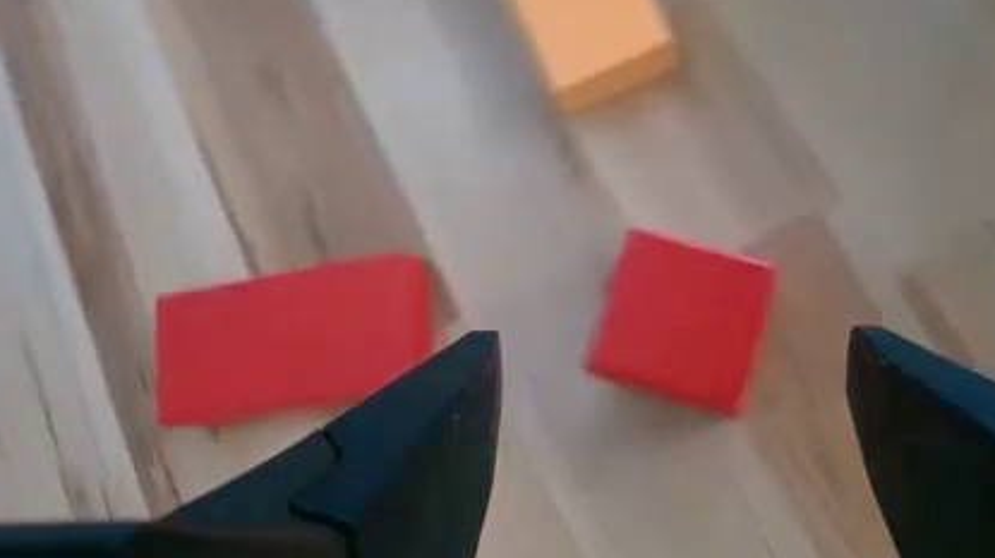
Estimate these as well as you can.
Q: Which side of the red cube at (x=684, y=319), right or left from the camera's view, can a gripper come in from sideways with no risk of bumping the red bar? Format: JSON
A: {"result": "right"}
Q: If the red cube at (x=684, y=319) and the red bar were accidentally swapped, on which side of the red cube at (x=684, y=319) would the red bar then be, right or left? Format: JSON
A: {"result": "right"}
